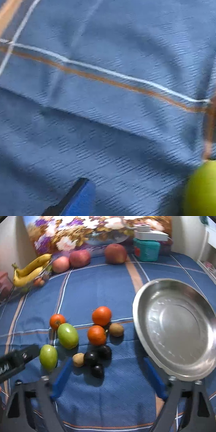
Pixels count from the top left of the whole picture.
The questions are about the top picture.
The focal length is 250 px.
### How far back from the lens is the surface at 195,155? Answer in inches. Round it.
6 inches

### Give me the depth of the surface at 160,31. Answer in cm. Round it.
20 centimeters

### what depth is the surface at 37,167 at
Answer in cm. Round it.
18 centimeters

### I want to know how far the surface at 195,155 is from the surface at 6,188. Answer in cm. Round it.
15 centimeters

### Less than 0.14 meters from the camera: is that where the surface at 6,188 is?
Nope

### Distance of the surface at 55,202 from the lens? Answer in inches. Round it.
7 inches

